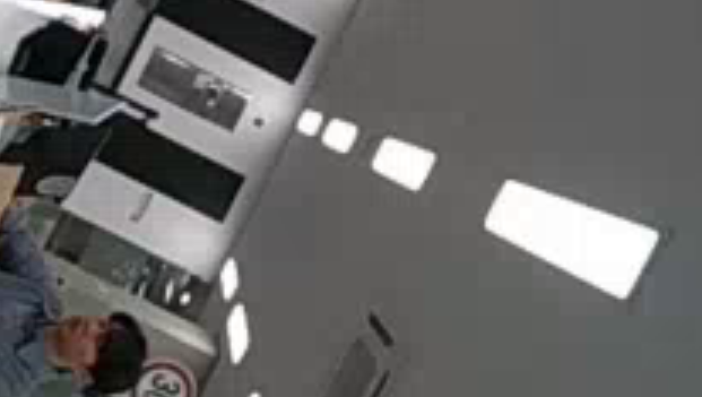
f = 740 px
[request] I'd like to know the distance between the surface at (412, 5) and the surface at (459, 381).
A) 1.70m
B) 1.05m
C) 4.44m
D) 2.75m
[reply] C) 4.44m
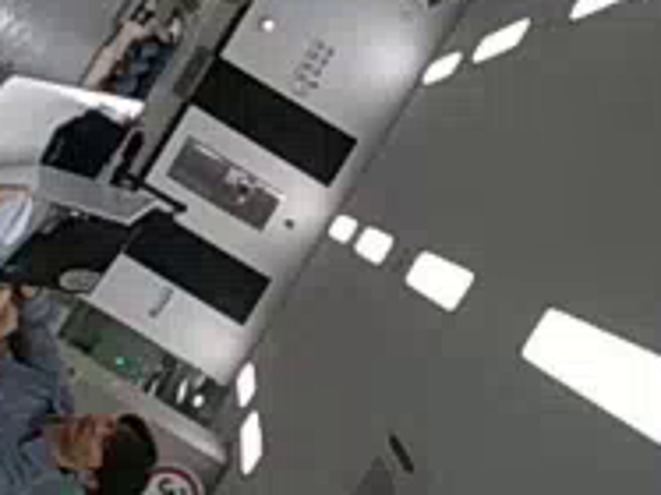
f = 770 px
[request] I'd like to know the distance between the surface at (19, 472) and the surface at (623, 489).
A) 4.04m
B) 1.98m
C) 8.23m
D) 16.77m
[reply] B) 1.98m
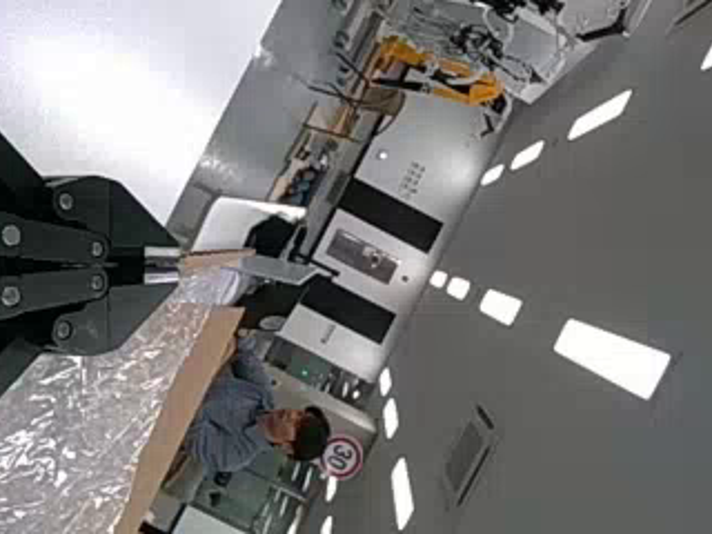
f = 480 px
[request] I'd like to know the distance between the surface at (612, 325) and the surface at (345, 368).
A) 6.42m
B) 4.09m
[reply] A) 6.42m
